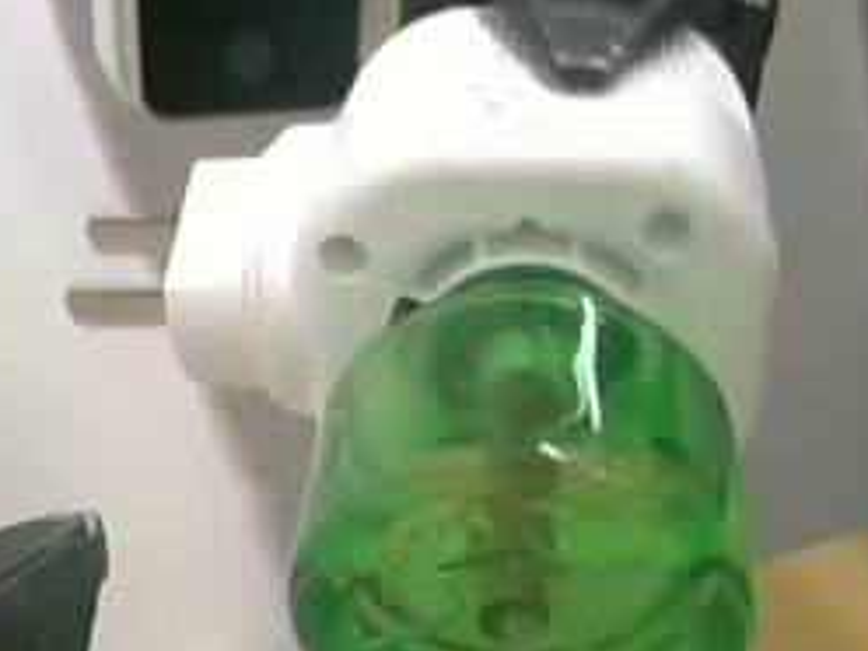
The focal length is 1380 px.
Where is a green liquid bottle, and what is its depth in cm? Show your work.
Location: (523, 575)
Endpoints: (302, 518), (740, 518)
Size in pixels = 740 - 302 = 438 px
Real size ~ 4.1 cm
Depth = focal length * real size / size in pixels = 1380 * 4.1 / 438 = 12.9 cm
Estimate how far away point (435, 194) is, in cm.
14.6
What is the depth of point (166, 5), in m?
0.239
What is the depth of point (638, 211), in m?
0.146
